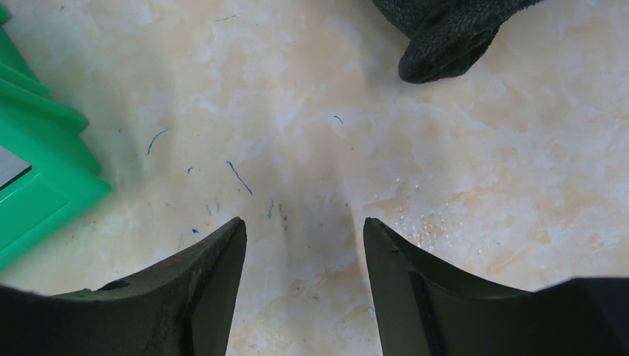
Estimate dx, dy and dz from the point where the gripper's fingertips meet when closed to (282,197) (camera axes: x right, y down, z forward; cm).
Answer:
(-1.4, -1.1, 3.3)

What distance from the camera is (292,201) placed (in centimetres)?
18.1

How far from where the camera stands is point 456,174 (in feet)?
0.595

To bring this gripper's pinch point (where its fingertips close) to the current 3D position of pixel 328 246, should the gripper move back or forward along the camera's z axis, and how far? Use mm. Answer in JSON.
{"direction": "forward", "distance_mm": 28}

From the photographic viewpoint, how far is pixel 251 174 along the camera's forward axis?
0.184 meters

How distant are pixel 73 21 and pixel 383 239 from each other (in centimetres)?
23.0

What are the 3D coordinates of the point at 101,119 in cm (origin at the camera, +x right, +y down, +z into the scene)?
(-12.8, -3.7, 19.0)

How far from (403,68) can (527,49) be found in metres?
0.099

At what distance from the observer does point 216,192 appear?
0.599 feet

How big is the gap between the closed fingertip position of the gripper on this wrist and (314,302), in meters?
0.052

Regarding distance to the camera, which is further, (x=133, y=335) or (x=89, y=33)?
(x=89, y=33)

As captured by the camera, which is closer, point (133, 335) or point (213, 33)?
point (133, 335)

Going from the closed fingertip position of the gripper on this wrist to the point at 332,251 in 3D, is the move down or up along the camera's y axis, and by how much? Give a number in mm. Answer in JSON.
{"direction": "down", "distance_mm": 19}

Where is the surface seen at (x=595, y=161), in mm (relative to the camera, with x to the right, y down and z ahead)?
(161, -11, 181)

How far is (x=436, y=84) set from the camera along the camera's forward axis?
189 mm

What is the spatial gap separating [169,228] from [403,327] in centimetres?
14.1

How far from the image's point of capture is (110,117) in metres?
0.190

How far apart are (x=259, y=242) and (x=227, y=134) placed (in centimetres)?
6.5

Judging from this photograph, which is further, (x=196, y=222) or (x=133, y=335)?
(x=196, y=222)

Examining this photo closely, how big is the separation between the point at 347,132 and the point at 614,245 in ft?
0.524

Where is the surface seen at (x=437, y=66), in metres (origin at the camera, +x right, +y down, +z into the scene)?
(0.053, -0.049, 0.137)

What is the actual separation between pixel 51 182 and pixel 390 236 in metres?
0.152

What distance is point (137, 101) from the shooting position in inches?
7.52

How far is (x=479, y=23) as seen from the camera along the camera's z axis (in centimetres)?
11.2

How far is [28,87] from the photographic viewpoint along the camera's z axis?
0.165 m
